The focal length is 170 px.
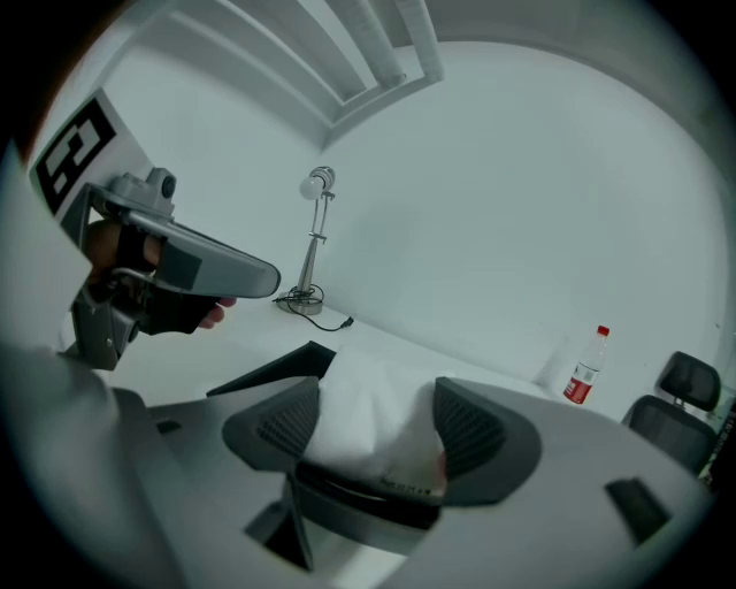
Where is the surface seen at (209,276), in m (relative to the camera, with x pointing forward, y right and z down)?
(0.079, -0.093, -0.009)

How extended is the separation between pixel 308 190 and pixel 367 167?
42.2 cm

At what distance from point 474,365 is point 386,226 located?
0.516 metres

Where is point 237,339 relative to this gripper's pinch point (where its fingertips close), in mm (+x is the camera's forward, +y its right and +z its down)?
(179, -254, 40)

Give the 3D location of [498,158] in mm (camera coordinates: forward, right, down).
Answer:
(392, 403, -424)

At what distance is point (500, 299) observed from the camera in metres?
0.417

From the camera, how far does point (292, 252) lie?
77.1 cm

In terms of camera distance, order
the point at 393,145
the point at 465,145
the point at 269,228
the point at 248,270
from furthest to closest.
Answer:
the point at 269,228 → the point at 393,145 → the point at 465,145 → the point at 248,270

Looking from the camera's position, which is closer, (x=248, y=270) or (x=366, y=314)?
(x=248, y=270)

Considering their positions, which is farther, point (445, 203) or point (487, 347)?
point (445, 203)

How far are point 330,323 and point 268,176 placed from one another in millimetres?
631

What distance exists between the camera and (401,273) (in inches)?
21.42

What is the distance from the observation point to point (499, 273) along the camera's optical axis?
0.417 m

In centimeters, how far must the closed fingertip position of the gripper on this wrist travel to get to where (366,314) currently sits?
49.5

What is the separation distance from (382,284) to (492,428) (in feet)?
1.756

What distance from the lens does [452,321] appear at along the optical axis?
0.477 meters

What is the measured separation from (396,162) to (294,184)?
0.451 m

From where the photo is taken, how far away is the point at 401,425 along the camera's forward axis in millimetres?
80

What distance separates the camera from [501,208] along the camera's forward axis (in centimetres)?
40.5

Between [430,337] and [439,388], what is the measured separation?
45.3cm

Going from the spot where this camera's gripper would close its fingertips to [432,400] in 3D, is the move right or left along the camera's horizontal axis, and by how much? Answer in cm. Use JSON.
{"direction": "right", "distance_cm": 4.3}

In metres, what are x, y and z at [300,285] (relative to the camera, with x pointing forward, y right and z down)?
(0.541, -0.228, -0.021)

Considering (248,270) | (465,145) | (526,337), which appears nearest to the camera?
(248,270)

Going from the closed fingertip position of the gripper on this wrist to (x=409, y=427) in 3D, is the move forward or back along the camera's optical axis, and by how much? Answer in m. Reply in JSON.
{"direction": "back", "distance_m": 0.028}

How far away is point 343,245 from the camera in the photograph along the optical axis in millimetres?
645

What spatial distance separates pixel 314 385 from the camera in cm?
8.9

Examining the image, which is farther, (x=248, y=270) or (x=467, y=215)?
(x=467, y=215)
